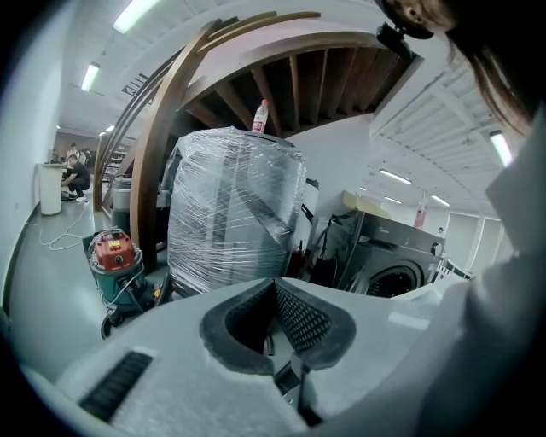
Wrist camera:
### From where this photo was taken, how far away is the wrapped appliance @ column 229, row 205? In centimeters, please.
50.1 centimeters.

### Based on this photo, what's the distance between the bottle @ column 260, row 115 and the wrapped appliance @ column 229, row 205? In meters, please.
0.489 meters.

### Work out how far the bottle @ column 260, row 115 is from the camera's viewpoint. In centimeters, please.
56.4 centimeters.

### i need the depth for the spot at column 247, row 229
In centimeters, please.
51.3 centimeters.

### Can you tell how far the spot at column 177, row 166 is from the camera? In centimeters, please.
56.6 centimeters.

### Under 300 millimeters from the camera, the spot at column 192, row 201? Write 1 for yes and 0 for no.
0

